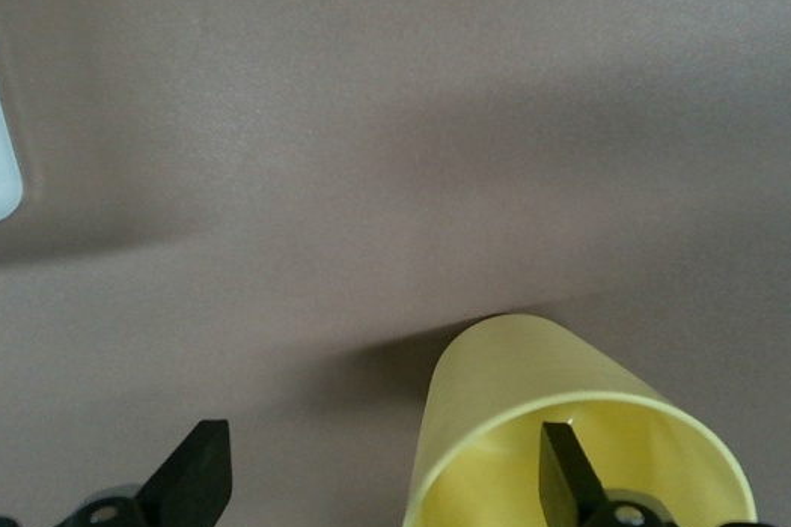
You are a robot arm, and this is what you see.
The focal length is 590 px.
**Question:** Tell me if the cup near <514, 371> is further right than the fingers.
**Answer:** yes

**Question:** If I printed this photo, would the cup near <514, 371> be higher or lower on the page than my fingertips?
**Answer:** higher

